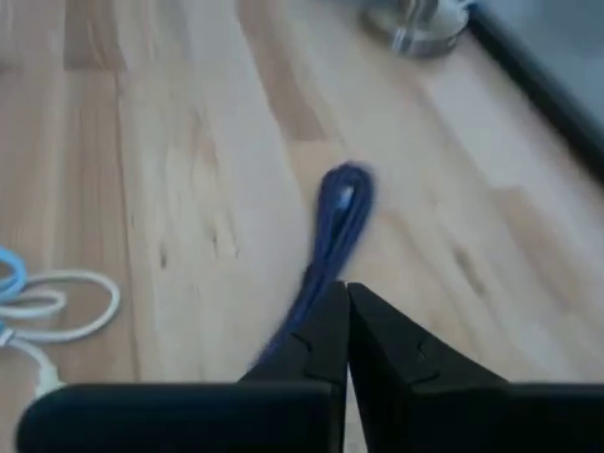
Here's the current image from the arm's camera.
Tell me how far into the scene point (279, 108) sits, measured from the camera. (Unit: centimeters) Looks like 28.9 centimeters.
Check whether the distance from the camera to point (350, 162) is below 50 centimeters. Yes.
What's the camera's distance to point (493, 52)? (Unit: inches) The camera is 15.0 inches from point (493, 52).
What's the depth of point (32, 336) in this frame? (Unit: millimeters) It's 173 millimeters away.
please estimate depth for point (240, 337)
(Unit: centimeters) It's about 18.8 centimeters away.
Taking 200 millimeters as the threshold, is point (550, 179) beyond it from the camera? Yes.
